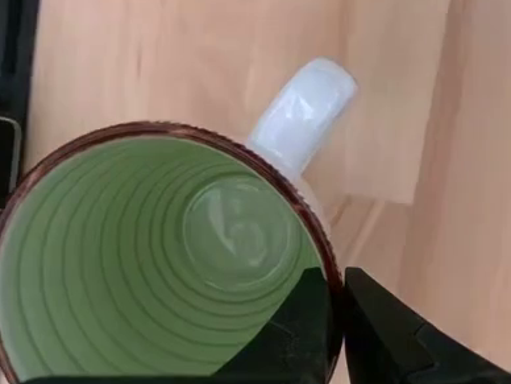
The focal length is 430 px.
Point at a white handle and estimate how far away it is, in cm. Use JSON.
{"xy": [290, 133], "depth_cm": 12.2}
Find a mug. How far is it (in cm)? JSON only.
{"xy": [158, 240], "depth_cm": 14.5}
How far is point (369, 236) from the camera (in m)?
0.22
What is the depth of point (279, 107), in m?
0.12
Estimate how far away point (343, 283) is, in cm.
9.7
